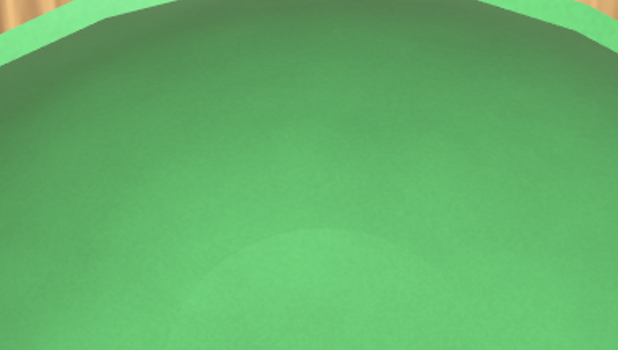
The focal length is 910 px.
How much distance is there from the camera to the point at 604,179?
14.1 cm

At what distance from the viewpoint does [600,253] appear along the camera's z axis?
152 mm

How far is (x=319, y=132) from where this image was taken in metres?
0.15

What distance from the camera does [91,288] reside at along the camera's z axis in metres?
0.16

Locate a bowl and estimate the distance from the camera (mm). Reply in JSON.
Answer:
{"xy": [321, 324], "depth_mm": 171}

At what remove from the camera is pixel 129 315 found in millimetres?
169

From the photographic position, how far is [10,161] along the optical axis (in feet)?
0.44

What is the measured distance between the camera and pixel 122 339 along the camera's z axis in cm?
17.0

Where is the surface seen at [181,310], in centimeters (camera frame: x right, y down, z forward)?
(-2.4, 2.5, 17.1)

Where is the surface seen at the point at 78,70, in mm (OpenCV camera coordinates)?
(-30, -13, 120)

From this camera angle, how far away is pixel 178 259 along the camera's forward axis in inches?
6.58
